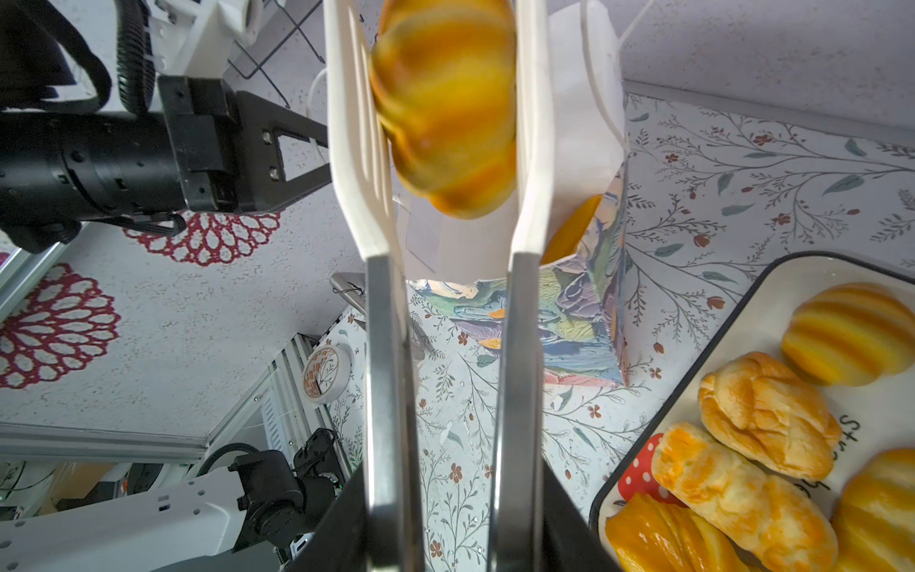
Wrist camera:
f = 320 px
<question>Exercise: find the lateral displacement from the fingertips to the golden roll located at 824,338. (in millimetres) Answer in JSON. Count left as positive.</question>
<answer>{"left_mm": -313}</answer>
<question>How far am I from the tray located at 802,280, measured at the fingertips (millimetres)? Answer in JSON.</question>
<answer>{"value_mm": 406}</answer>
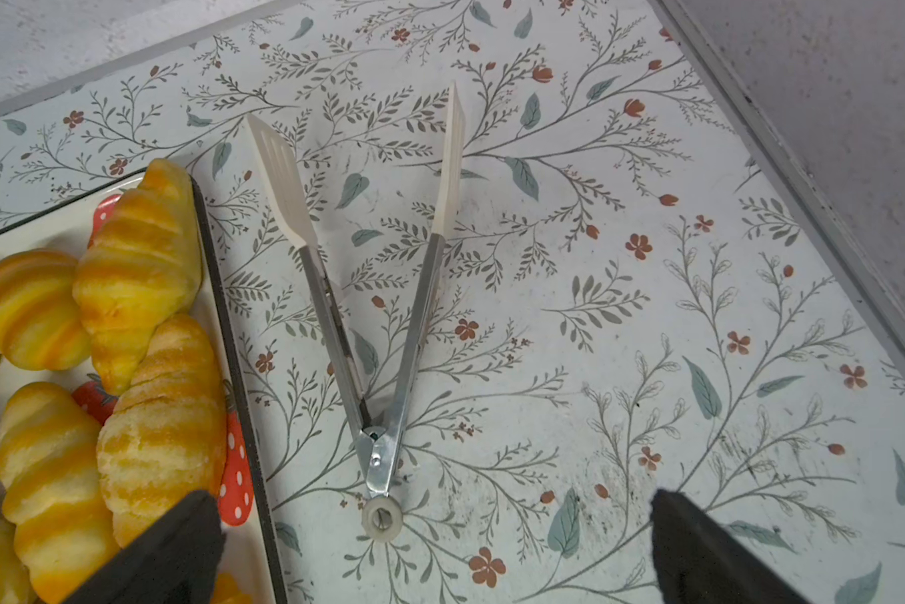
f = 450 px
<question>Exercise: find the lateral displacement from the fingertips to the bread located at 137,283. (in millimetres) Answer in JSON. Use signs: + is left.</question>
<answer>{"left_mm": 184}</answer>
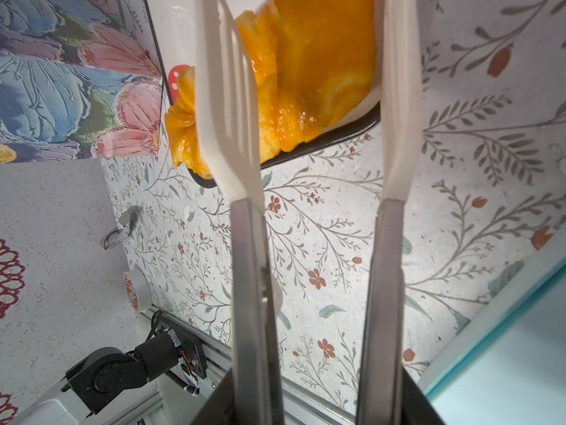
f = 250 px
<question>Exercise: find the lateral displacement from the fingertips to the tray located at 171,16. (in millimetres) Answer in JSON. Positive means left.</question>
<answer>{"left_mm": 149}</answer>
